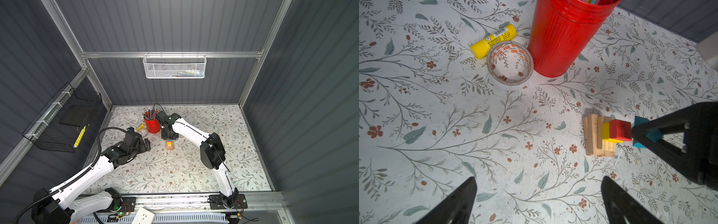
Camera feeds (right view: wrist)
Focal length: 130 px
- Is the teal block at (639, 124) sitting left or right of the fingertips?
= right
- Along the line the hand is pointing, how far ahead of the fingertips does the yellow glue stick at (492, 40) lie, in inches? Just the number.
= 8.6
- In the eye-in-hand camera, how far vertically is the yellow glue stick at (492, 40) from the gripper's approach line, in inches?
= up by 3.7
